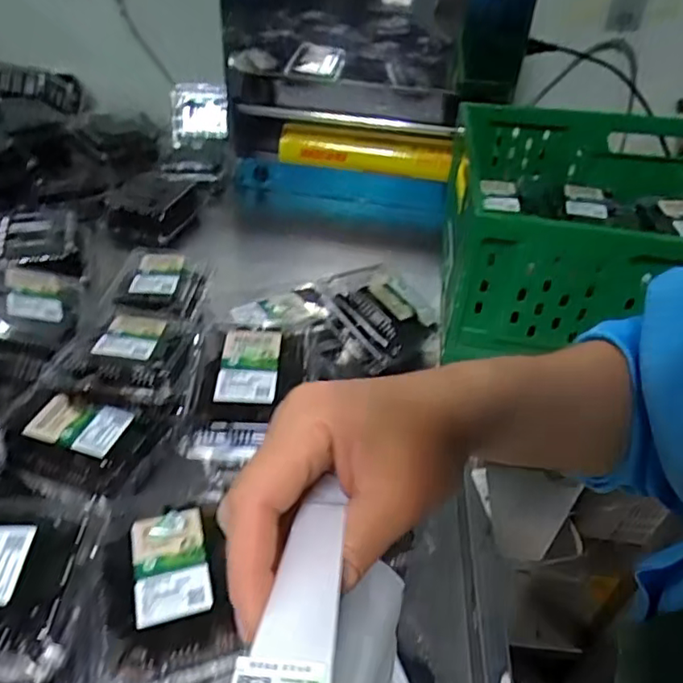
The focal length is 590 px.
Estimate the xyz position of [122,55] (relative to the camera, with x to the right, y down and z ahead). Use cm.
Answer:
(-49.5, -64.7, 133.9)

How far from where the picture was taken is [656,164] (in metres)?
1.00

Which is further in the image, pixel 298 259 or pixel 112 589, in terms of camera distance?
pixel 298 259

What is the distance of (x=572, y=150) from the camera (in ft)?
3.25

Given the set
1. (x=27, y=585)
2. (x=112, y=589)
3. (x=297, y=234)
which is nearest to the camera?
(x=27, y=585)

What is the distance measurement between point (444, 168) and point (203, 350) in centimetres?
80.5

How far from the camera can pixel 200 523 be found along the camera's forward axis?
50.6 centimetres

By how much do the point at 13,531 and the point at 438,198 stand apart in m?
0.94

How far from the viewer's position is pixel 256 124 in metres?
1.23

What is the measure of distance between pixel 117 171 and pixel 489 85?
2.477 ft

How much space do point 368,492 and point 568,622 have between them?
1.14 metres

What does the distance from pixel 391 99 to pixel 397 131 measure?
4.27 inches

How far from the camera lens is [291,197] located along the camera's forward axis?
1.16 meters

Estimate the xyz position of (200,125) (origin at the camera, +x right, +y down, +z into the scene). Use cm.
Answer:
(-34.4, -52.6, 143.7)

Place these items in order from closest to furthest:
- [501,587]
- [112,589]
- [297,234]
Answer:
1. [112,589]
2. [297,234]
3. [501,587]

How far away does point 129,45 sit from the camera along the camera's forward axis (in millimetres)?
1303

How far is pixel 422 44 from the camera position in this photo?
1837 millimetres

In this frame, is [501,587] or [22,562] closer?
[22,562]

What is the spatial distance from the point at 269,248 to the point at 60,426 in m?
0.59

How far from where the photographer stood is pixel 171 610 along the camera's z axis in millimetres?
451

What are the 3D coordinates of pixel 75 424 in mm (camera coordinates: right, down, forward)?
(-267, 83, 593)

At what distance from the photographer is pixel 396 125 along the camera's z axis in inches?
44.72

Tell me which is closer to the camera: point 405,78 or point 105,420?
point 105,420
